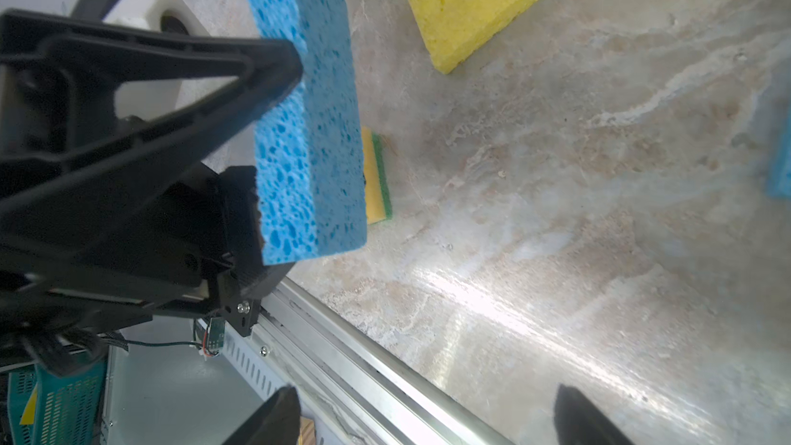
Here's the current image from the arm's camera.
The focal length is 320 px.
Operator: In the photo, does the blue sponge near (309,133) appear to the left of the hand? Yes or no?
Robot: yes
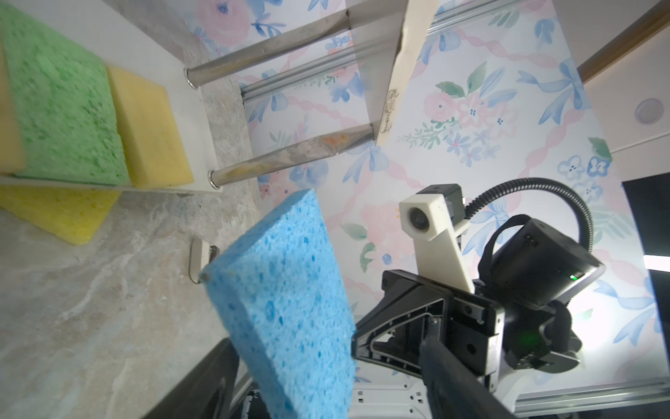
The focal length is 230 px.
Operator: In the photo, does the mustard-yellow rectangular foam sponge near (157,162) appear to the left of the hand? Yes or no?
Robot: yes
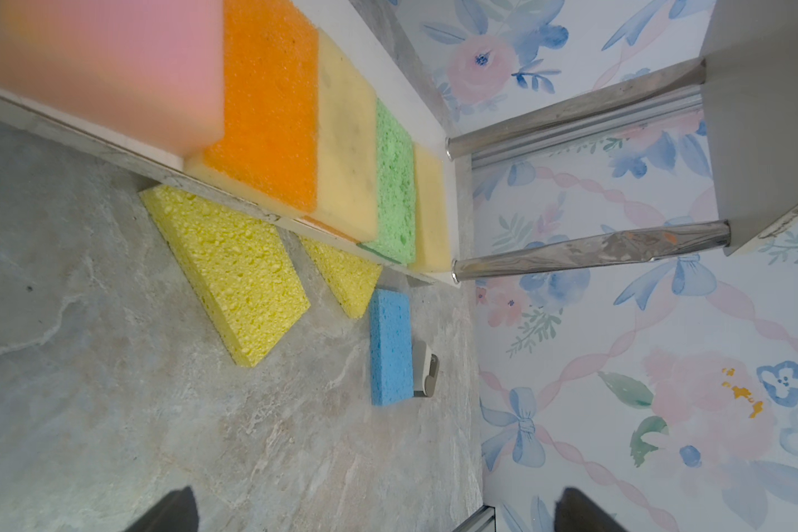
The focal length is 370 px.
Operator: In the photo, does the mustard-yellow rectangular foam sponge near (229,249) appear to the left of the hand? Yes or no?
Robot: yes
